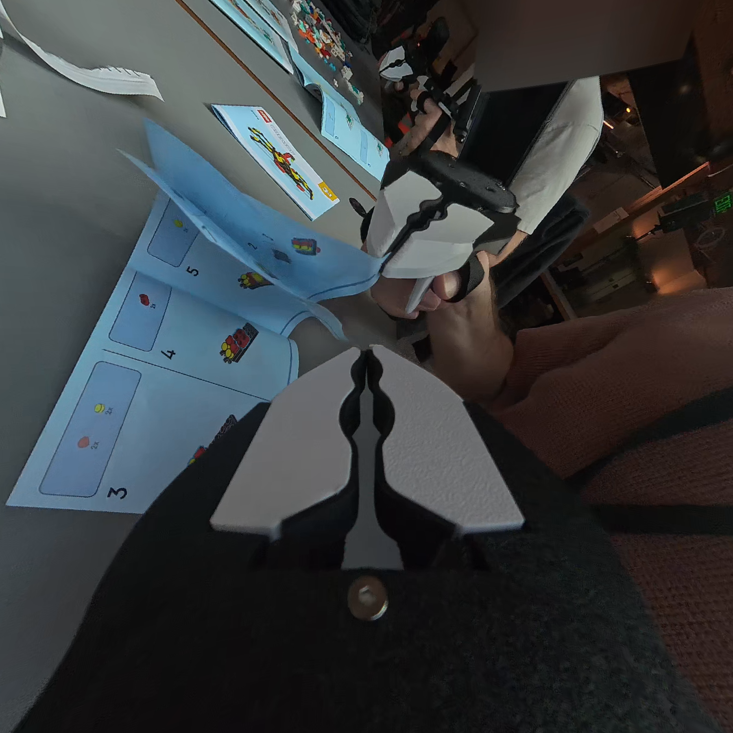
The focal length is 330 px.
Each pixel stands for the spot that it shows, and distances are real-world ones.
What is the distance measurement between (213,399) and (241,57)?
488 millimetres

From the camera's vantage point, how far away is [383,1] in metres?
3.187

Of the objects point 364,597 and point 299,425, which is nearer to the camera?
point 364,597

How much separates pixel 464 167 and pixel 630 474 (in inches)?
8.89

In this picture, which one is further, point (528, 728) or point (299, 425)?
point (299, 425)

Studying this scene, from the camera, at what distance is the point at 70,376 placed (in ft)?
0.449

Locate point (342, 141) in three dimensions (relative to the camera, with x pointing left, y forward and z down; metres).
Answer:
(0.037, 0.536, -0.361)

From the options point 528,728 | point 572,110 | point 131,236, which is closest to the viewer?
point 528,728

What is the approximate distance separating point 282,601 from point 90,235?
21.7 centimetres

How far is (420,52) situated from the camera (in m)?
0.753

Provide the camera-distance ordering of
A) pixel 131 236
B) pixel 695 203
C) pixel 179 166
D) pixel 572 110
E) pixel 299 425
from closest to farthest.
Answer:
pixel 299 425 → pixel 179 166 → pixel 131 236 → pixel 572 110 → pixel 695 203

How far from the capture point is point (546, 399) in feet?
0.915

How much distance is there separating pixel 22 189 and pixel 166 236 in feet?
0.207

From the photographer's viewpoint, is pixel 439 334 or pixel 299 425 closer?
pixel 299 425

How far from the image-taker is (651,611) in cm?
15.7

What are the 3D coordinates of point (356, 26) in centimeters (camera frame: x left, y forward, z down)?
(2.7, 106.1, -107.5)

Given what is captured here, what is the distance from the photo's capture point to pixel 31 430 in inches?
5.01

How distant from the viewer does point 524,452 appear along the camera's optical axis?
78 mm

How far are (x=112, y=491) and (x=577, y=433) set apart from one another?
0.903 feet

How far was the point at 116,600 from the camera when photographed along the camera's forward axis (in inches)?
2.05

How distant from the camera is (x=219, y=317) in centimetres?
21.0

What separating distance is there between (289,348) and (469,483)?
19.5cm

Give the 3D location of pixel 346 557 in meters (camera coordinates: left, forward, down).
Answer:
(0.012, 0.197, 0.116)
